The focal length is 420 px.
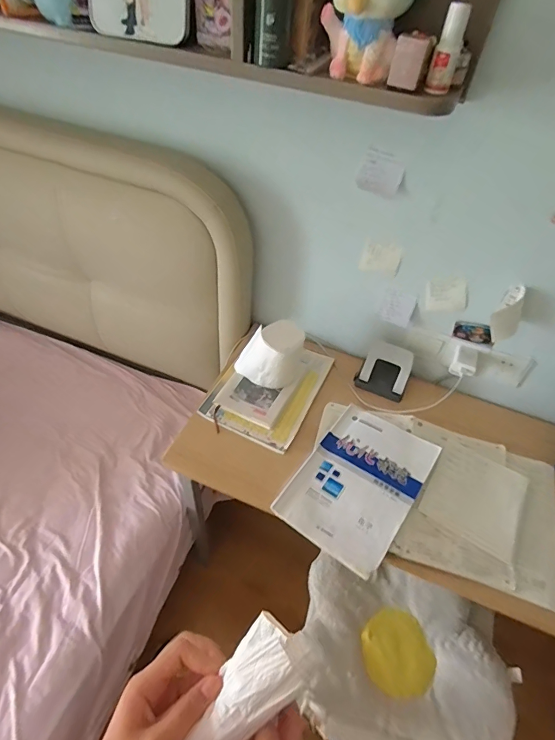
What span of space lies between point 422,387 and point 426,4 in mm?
723

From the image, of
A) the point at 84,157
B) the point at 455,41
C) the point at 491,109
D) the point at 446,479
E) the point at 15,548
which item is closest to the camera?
the point at 455,41

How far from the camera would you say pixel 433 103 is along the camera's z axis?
21.74 inches

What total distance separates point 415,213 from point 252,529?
109.6 cm

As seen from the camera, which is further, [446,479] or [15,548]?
[15,548]

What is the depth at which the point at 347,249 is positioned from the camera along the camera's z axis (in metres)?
0.88

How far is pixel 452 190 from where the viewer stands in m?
0.76

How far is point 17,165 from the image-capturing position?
1196mm

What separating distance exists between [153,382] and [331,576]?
2.481 ft

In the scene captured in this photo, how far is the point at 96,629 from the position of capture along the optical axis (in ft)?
2.82

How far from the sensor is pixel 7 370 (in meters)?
1.31

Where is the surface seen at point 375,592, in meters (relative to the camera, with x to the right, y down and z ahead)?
(0.231, 0.525, 0.992)

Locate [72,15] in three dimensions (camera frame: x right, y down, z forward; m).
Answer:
(-0.310, -0.534, 0.633)

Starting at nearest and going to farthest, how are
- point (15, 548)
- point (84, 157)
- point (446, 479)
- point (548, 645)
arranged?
point (446, 479)
point (15, 548)
point (84, 157)
point (548, 645)

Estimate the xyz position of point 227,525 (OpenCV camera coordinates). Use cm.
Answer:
(-16.8, 52.6, 141.6)

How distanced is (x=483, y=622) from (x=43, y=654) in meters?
0.95

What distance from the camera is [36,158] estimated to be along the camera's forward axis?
3.774 ft

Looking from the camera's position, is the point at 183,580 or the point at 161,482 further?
the point at 183,580

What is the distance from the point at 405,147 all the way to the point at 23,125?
98.2cm

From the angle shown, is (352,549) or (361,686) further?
(361,686)

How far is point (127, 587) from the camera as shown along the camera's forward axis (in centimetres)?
93.3

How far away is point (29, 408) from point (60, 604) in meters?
0.57

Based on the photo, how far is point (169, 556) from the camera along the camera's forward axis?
3.352 feet
